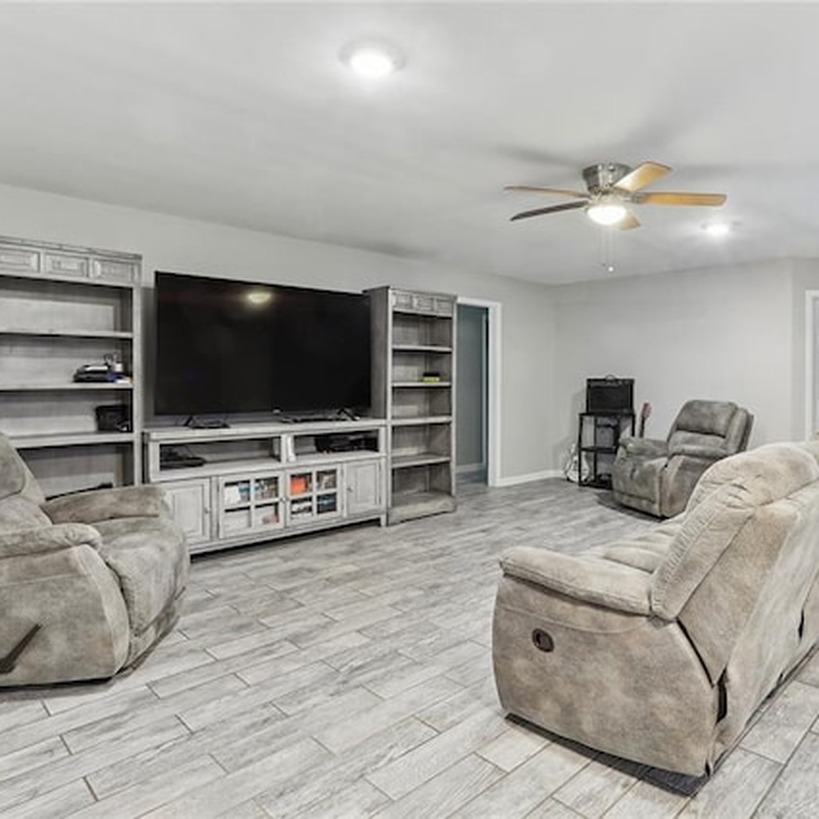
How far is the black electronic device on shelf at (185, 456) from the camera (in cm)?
422.7
